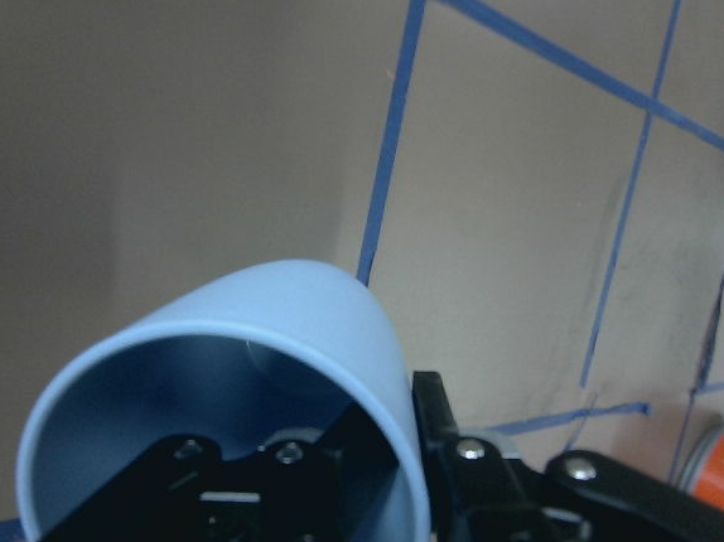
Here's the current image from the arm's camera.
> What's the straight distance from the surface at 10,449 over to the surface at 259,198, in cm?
12.9 centimeters
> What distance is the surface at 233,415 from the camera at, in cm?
19.6 centimeters
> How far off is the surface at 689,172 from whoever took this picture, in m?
0.488 meters
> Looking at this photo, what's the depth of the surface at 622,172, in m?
0.421 meters
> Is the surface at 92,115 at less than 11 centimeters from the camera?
no
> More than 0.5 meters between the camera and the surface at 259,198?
no
